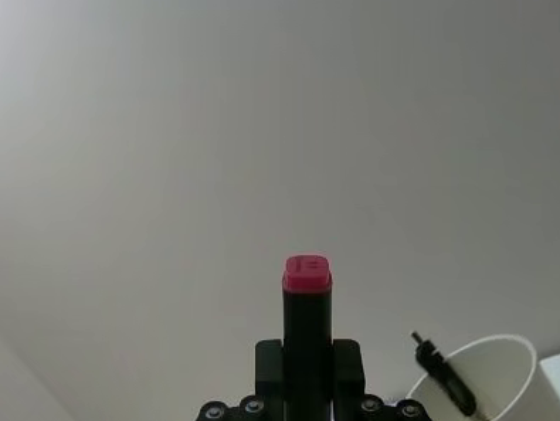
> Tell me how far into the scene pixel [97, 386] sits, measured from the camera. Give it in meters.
approximately 0.872 meters
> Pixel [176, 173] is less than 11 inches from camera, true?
no
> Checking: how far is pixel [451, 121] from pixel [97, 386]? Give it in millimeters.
approximately 704 millimeters
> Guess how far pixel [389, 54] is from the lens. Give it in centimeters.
approximately 43.0 centimeters
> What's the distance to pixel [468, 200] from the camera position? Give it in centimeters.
approximately 45.4 centimeters
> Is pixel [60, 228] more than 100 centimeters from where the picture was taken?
no
